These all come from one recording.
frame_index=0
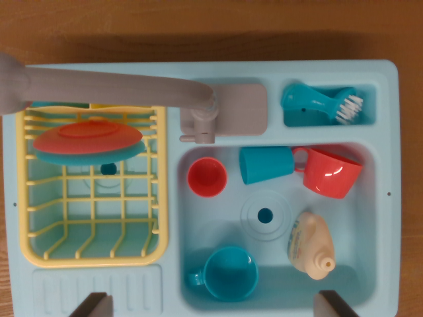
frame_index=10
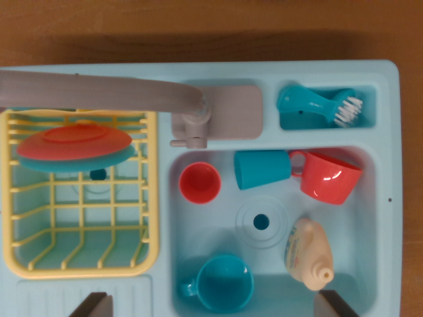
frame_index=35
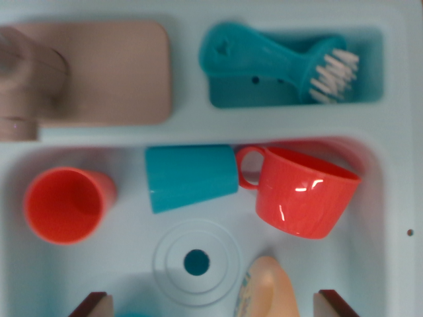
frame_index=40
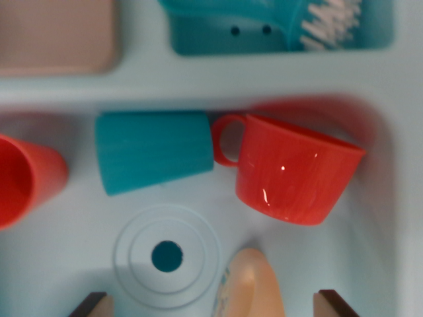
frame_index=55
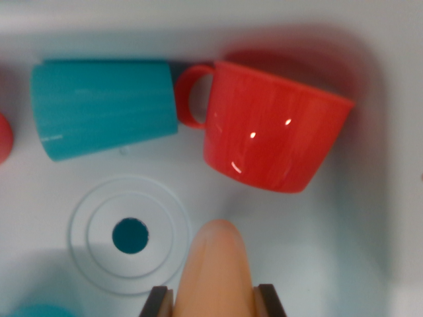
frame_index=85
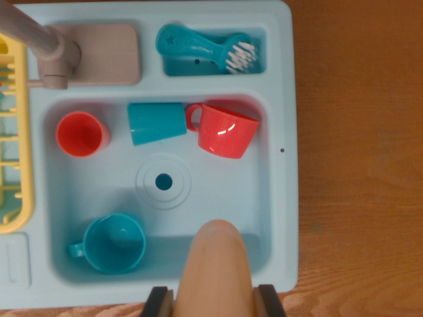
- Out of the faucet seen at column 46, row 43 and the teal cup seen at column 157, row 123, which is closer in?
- the faucet
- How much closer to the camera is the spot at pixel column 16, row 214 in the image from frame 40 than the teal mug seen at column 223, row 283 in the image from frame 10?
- 10.1 inches
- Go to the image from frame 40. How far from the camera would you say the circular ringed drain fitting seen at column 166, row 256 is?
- 9.0 inches
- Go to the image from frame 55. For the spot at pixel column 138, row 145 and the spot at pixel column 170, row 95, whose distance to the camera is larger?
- the spot at pixel column 138, row 145
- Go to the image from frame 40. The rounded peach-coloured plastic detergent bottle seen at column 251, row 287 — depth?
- 7.1 inches
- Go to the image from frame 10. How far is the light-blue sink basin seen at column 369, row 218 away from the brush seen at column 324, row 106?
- 4.7 inches
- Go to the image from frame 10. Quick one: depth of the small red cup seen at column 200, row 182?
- 17.3 inches
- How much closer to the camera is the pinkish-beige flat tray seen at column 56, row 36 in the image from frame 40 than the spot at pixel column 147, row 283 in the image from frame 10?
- 9.4 inches
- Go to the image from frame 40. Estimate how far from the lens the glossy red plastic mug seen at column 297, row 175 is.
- 7.0 inches
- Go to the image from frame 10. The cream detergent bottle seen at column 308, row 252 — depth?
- 14.9 inches
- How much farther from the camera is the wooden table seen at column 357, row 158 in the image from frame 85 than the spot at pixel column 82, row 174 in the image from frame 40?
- 9.7 inches
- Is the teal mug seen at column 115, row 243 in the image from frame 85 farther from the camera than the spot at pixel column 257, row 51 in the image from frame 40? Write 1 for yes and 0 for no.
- 1
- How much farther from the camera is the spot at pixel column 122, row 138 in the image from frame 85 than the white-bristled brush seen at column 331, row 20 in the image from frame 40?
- 9.5 inches
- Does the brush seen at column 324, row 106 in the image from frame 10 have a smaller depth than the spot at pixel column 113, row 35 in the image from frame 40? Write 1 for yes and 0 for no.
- 0
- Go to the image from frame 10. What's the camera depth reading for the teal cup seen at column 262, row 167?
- 16.1 inches
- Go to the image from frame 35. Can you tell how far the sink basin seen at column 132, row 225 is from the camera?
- 10.6 inches
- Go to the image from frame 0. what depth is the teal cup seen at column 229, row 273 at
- 18.0 inches
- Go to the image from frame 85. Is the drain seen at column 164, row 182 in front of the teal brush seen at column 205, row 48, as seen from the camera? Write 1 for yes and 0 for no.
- 0
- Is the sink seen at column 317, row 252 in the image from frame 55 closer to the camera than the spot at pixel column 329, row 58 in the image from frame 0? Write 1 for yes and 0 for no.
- 1
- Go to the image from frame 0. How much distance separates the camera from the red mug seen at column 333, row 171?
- 16.3 inches
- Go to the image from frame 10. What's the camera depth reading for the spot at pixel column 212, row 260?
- 16.8 inches
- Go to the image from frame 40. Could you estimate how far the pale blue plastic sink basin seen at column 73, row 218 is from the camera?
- 8.8 inches
